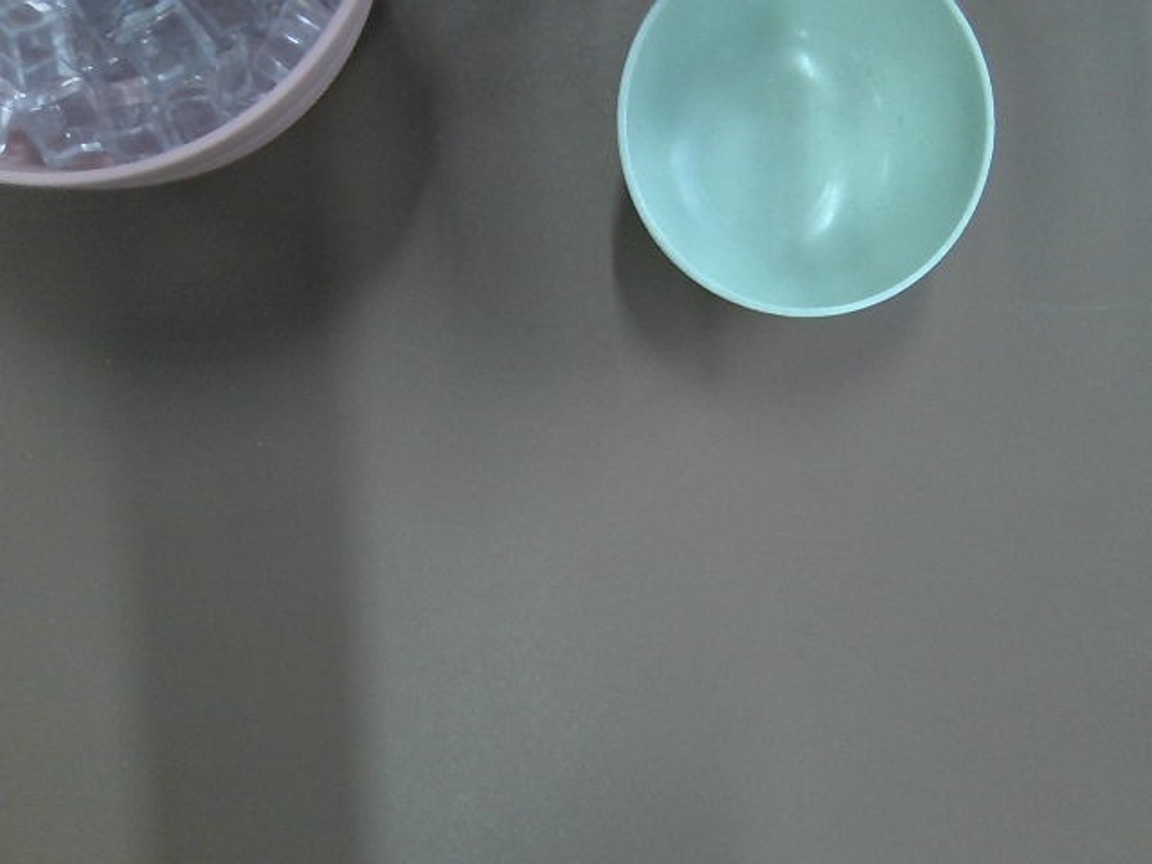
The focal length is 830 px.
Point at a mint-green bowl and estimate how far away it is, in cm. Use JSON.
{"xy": [807, 152], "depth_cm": 34.4}
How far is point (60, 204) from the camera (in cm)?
32.7
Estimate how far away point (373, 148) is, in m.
0.336
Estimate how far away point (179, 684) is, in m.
0.340
